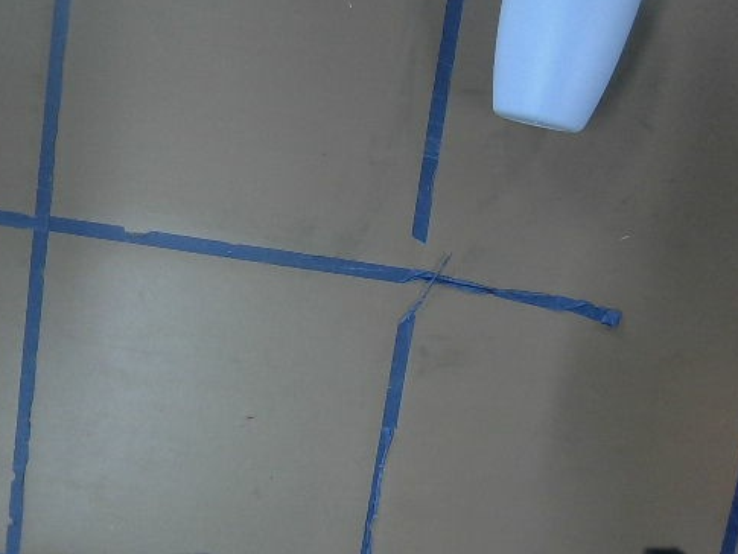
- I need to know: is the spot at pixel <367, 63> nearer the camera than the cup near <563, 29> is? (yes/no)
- No.
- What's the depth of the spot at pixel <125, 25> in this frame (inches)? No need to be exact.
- 18 in.
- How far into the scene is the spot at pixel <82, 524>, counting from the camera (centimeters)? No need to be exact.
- 48 cm.
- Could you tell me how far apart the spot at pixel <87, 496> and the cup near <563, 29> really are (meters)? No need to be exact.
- 0.42 m.
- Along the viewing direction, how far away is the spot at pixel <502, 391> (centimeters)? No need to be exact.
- 46 cm.
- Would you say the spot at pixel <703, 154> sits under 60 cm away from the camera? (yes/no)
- Yes.
